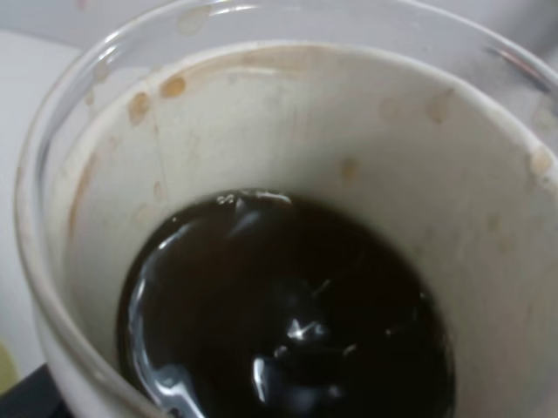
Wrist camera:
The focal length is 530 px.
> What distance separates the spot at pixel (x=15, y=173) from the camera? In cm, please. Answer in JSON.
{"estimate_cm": 34.4}
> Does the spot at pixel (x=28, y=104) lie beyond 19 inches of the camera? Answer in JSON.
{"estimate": false}
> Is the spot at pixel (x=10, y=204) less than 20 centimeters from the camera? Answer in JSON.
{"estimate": false}
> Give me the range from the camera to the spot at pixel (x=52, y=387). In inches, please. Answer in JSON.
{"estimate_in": 3.4}
